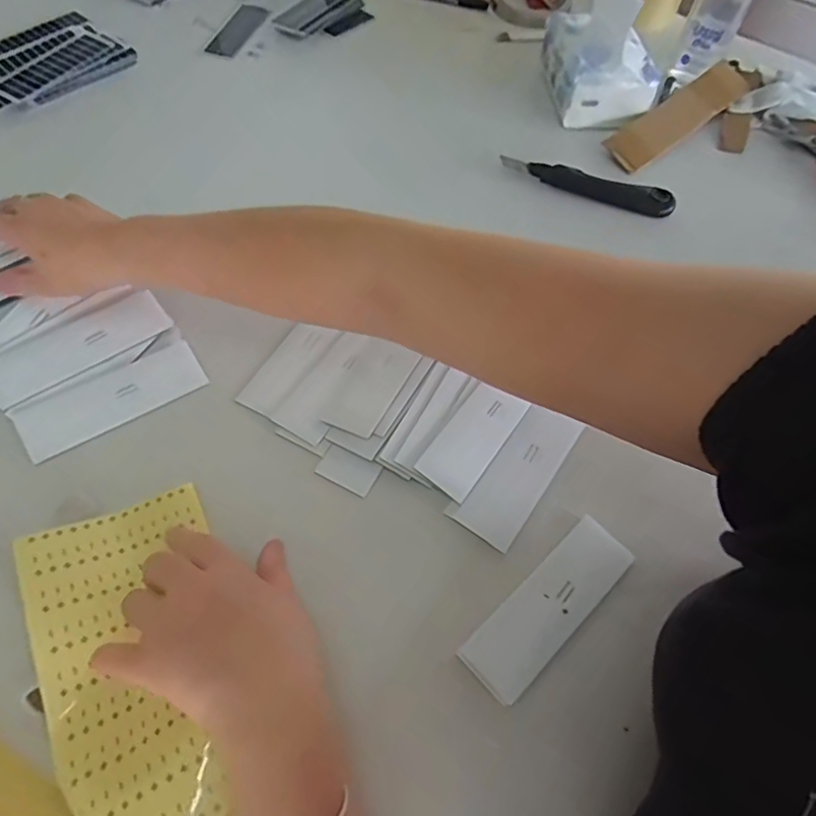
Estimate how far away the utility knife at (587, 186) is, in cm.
61.7
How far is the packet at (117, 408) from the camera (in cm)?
45.0
